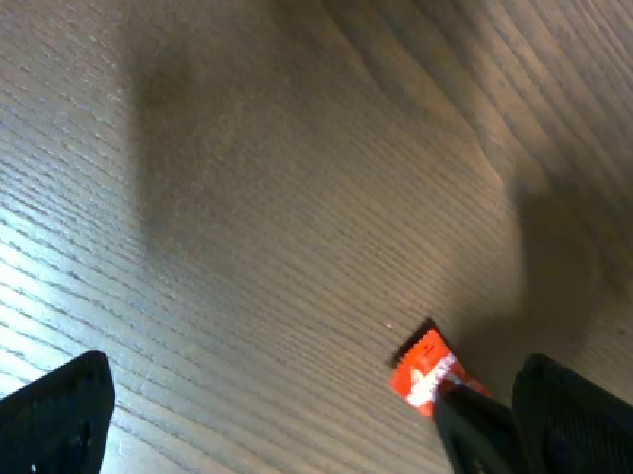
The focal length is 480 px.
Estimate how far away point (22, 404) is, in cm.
7.1
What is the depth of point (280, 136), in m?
0.189
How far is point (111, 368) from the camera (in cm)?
18.4
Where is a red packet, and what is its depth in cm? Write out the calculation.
Pixel: (428, 369)
Edges: (409, 403), (458, 362)
Apparent span = √((458 - 409)² + (403 - 362)²) = 64 px
Actual span ≈ 3.2 cm
Distance = focal length × actual span / apparent span = 480 × 3.2 / 64 = 24.0 cm
